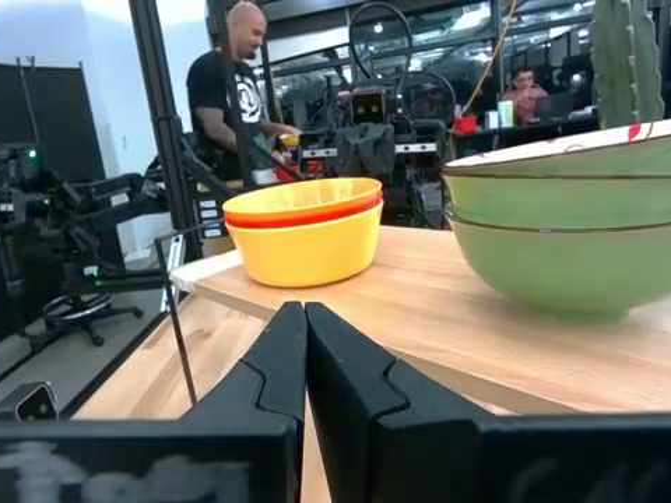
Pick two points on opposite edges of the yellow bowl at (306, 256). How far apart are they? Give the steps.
Actual span ≈ 9.6 cm
Edge pixels: (242, 259), (376, 241)
Span in pixels = √((376 - 242)² + (259 - 241)²) = 135 px
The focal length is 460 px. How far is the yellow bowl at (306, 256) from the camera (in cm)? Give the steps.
Distance from the camera = focal length × actual span / span in pixels = 460 × 9.6 / 135 = 32.7 cm
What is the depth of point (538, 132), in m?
3.937
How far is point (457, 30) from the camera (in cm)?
347.2
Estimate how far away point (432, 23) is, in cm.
347.0
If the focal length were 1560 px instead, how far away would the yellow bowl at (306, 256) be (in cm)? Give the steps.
Distance from the camera = focal length × actual span / span in pixels = 1560 × 9.6 / 135 = 110.9 cm
